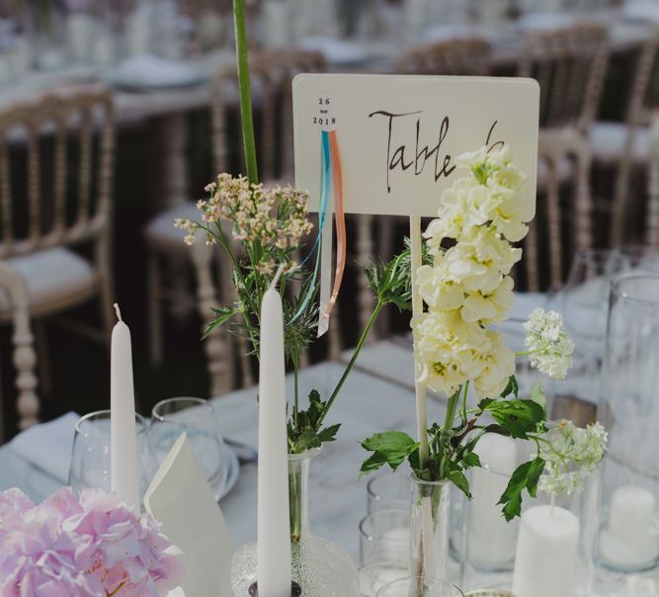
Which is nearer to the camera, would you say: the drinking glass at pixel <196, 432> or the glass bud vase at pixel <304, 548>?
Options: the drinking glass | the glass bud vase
the glass bud vase
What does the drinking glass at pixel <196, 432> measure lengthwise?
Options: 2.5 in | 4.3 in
4.3 in
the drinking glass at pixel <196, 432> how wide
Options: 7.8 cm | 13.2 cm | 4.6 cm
7.8 cm
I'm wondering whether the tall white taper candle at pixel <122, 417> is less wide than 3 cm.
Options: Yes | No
Yes
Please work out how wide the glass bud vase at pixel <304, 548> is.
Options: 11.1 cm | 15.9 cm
11.1 cm
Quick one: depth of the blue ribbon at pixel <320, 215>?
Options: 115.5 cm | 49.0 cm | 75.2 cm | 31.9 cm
115.5 cm
